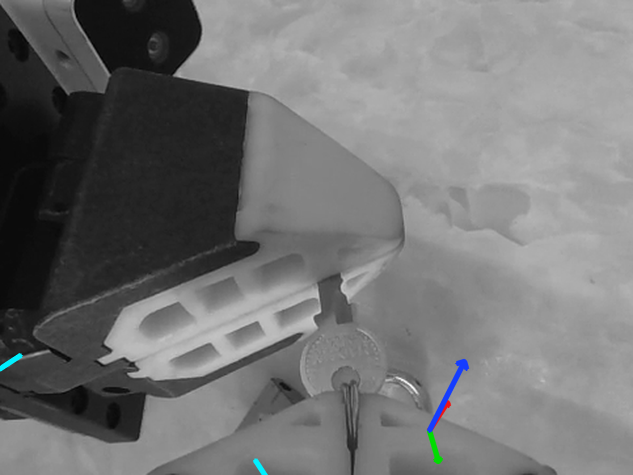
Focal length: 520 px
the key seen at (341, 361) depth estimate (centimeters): 10
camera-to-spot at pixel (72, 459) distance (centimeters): 32
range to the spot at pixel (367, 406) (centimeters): 8
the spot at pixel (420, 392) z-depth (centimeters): 24
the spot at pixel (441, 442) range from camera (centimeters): 7
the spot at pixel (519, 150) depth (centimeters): 25
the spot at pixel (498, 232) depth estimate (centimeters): 24
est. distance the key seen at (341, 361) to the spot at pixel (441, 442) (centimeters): 3
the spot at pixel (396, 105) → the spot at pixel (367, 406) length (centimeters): 23
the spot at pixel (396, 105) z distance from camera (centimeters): 28
